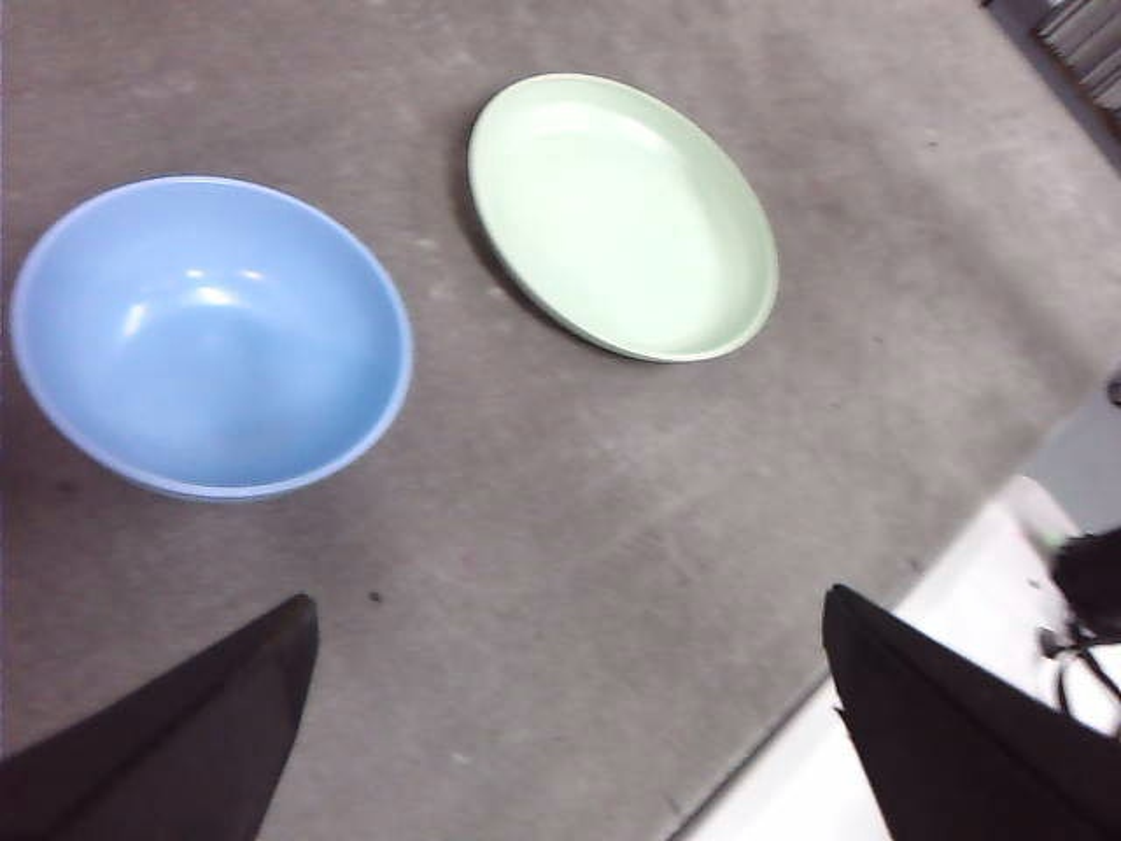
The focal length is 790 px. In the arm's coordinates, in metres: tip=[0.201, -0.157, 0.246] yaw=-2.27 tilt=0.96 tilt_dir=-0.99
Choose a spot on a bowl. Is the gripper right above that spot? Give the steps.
Bowl: pixel (212, 335)
Spot straight below the gripper: (352, 789)
Gap right in the picture: about -0.085 m
Gap up in the picture: about 0.171 m
Picture right, in the arm's axes = (cos(yaw), sin(yaw)) = (cos(-2.27), sin(-2.27)) = (-0.644, -0.765)
Picture up, in the arm's axes = (-sin(yaw), cos(yaw)) = (0.765, -0.644)
Move = gap right * picture right + gap up * picture up = -0.085 * (-0.644, -0.765) + 0.171 * (0.765, -0.644) = (0.186, -0.045) m
New position = tip + move = (0.201, -0.157) + (0.186, -0.045) = (0.387, -0.202) m
Distance to move = sqrt(0.186^2 + (-0.045)^2) = 0.191 m
Lined up (within 0.02 m)? 0.191 >= 0.02, so no
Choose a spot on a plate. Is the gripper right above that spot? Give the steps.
Plate: pixel (622, 214)
Spot straight below the gripper: (352, 789)
Gap right in the picture: about 0.117 m
Gap up in the picture: about 0.326 m
Picture right, in the arm's axes = (cos(yaw), sin(yaw)) = (cos(-2.27), sin(-2.27)) = (-0.644, -0.765)
Picture up, in the arm's axes = (-sin(yaw), cos(yaw)) = (0.765, -0.644)
Move = gap right * picture right + gap up * picture up = 0.117 * (-0.644, -0.765) + 0.326 * (0.765, -0.644) = (0.174, -0.299) m
New position = tip + move = (0.201, -0.157) + (0.174, -0.299) = (0.375, -0.456) m
Distance to move = sqrt(0.174^2 + (-0.299)^2) = 0.346 m
Lined up (within 0.02 m)? 0.346 >= 0.02, so no
